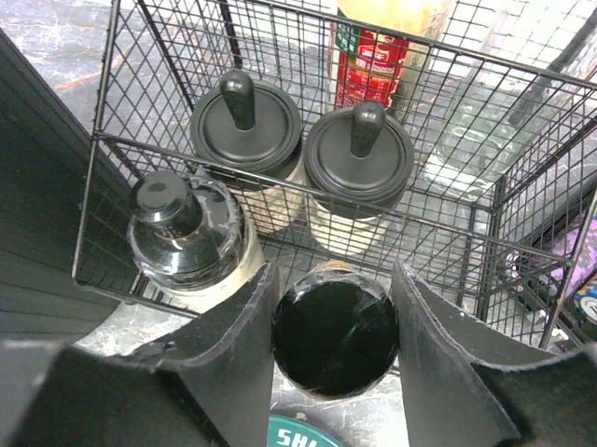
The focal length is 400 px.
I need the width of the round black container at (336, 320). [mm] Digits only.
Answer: 40
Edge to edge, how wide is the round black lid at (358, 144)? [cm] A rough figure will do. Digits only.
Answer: 6
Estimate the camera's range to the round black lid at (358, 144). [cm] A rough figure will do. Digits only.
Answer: 21
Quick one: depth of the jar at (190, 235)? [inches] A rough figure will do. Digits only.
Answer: 7
